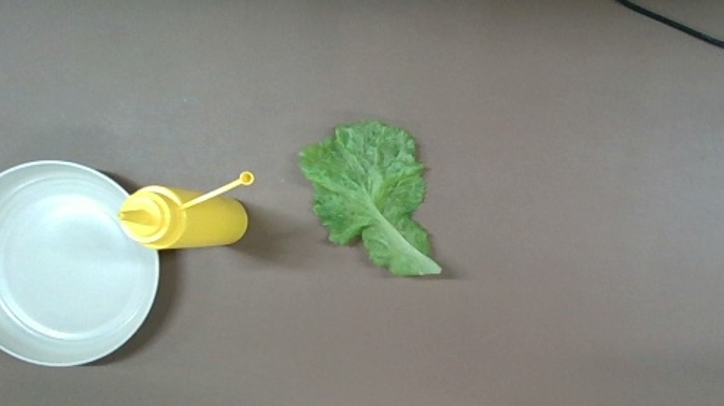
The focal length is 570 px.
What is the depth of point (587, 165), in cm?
55.9
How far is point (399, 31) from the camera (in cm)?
55.3
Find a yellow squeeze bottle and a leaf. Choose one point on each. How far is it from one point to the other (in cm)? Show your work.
Yellow squeeze bottle: at (167, 218), depth ~ 41.4 cm
Leaf: at (362, 171), depth ~ 54.5 cm
Gap across the image ~ 13.5 cm
Depth gap = 54.5 - 41.4 = 13.1 cm
Distance = sqrt(gap across the image**2 + depth gap**2) = sqrt(13.5**2 + 13.1**2) = 18.8 cm
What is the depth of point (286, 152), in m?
0.559
